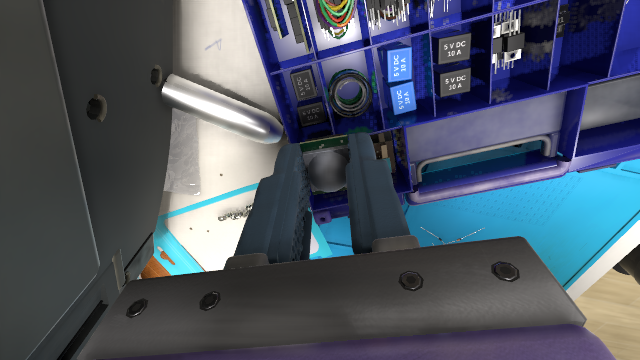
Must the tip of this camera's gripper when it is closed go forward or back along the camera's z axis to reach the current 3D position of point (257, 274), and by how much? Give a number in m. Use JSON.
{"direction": "back", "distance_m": 0.085}

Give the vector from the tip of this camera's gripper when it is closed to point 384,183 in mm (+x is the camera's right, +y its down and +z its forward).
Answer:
(19, 11, -49)

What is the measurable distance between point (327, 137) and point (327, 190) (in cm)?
2.7

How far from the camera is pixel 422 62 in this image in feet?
0.60

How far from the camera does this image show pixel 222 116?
8.07 inches

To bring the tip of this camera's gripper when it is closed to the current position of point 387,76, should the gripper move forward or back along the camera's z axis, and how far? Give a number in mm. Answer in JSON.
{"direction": "forward", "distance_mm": 30}

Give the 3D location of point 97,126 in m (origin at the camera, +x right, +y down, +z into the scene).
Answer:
(-0.105, -0.025, 0.138)

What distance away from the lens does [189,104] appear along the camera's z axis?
0.648 ft

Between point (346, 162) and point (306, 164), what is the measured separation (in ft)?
0.07

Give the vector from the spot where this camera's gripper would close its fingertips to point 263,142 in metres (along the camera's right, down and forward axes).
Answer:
(-0.048, -0.020, 0.076)

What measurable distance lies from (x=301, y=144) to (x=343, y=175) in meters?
0.03

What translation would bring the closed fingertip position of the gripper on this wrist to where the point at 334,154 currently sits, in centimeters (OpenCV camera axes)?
(0.3, -0.3, -1.0)

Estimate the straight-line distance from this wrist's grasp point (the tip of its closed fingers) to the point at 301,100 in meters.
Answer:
0.09

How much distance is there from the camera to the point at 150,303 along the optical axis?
0.220ft

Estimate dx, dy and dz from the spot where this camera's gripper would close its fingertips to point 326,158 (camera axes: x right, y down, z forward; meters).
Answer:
(-0.001, -0.001, -0.012)

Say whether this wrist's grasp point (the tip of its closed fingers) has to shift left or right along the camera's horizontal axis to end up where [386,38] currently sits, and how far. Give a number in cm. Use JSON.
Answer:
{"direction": "right", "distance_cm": 3.5}

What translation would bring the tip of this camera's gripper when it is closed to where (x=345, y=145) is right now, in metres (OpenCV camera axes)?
(0.008, -0.008, -0.008)

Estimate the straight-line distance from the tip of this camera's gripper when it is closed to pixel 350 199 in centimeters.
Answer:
5.4

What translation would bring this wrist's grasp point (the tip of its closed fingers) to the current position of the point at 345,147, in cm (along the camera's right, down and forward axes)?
(0.8, -0.6, -1.0)

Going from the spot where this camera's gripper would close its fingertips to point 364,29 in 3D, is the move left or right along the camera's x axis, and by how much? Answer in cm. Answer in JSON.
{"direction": "right", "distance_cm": 2.2}
